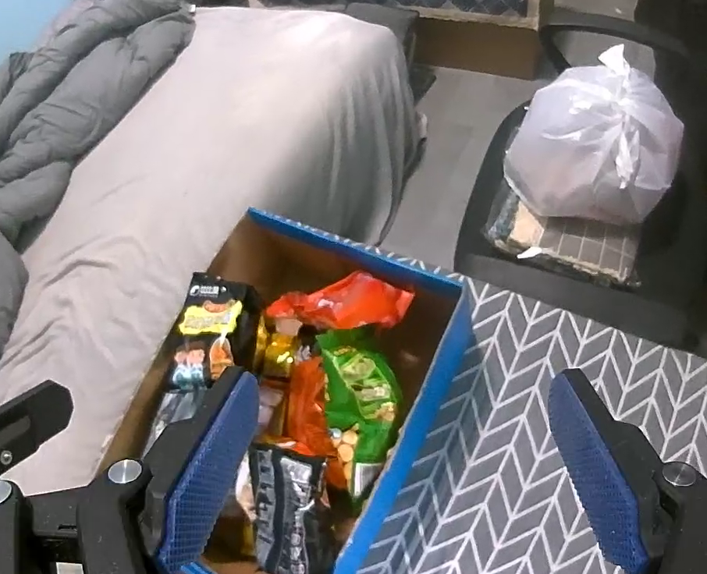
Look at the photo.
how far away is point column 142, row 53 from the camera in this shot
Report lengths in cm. 121.1
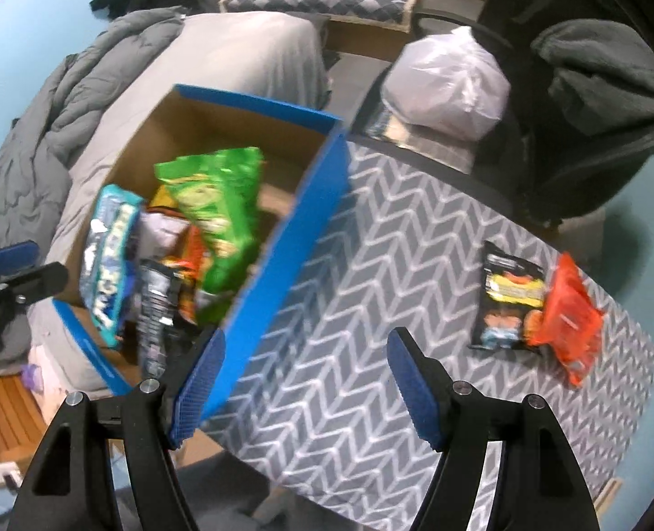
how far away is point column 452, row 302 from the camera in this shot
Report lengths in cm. 26.7
